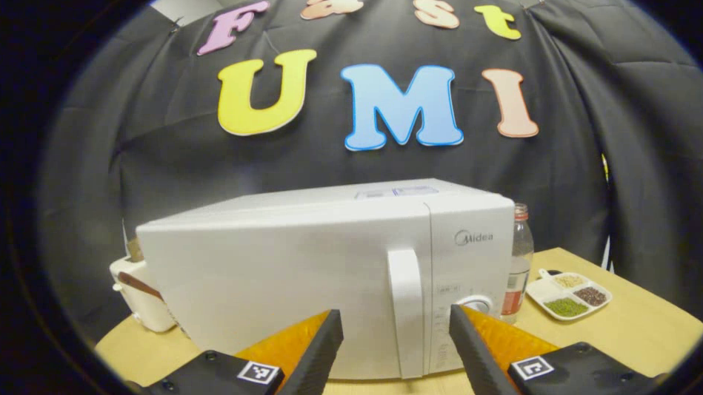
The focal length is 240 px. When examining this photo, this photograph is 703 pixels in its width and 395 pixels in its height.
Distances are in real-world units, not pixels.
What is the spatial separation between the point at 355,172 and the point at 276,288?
514 mm

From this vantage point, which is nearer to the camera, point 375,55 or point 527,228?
point 527,228

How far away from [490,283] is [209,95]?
928 mm

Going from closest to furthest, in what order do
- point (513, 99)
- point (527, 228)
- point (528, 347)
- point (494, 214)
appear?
point (528, 347)
point (494, 214)
point (527, 228)
point (513, 99)

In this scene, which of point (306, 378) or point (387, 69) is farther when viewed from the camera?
point (387, 69)

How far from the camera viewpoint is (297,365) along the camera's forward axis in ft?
0.252

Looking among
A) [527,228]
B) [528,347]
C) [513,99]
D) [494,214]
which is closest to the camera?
[528,347]

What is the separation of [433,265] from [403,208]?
0.060 meters

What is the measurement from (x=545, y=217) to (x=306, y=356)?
862 millimetres

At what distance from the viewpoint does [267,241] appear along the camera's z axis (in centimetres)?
18.2

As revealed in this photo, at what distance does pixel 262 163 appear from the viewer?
0.657m

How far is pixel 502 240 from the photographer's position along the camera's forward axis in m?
0.168

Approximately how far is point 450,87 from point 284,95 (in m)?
0.524

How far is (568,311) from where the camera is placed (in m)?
0.230

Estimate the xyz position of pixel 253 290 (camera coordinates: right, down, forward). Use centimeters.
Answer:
(-9.5, 9.5, 19.2)

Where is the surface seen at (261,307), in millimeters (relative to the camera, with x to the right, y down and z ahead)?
(-92, 117, 195)

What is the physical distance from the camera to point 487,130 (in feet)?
2.122

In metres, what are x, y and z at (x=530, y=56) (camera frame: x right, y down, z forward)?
(0.703, -0.706, 0.607)

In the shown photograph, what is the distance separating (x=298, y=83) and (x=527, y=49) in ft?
3.125

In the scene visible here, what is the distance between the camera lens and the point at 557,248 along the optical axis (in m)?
0.479

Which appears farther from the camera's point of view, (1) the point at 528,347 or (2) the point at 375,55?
(2) the point at 375,55

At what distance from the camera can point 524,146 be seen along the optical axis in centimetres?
62.5

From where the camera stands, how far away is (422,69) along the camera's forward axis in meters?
0.644
